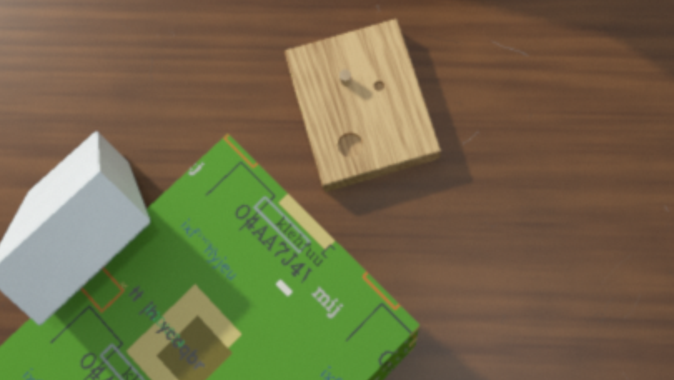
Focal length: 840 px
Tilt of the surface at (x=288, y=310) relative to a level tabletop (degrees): 0
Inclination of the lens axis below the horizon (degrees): 76
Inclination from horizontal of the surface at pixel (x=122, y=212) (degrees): 29
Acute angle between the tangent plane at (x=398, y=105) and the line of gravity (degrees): 90
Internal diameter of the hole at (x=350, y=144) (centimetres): 1
